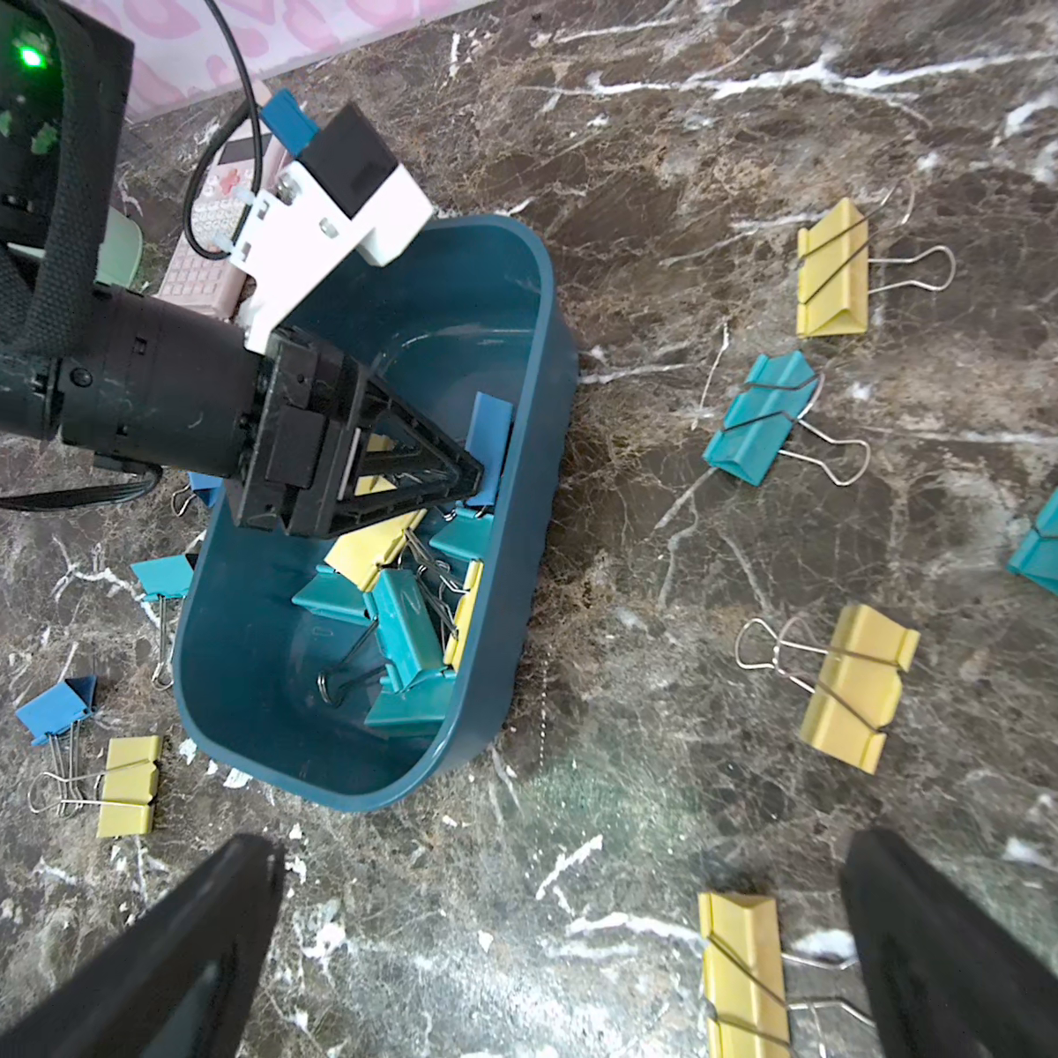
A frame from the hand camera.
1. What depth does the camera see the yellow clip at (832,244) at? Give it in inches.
10.1 inches
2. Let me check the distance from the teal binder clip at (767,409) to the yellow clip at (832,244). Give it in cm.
7.7 centimeters
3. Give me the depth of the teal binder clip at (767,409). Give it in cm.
24.3 centimeters
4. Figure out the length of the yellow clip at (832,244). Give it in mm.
52 millimeters
